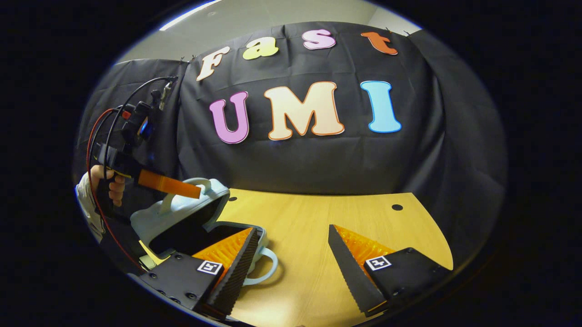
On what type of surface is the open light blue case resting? A light wood-toned tabletop.
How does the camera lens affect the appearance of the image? The lens produces a circular, fisheye-like view with dark edges surrounding the scene.
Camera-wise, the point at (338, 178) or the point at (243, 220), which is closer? Closer: the point at (243, 220)
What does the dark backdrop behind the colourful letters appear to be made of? The backdrop appears to be made of black fabric, as it hangs with visible folds and creases.
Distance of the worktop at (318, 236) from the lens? It's about 18.2 inches away.
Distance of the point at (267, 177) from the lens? It's 31.7 inches away.
